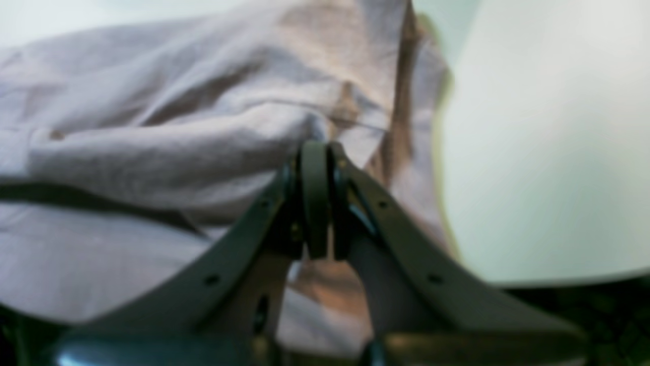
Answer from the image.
Comparing how far the point at (268, 262) and the point at (620, 218) are from the camera, the nearer is the point at (268, 262).
Along the camera's viewing axis, the point at (453, 151) is 17 centimetres out.
Relative to the camera, the point at (493, 110) is deeper than the point at (374, 265) by 9 centimetres.
From the viewpoint of this photo, the point at (507, 268) is 16 centimetres away.
The camera sees the point at (473, 164) at a depth of 17 centimetres.
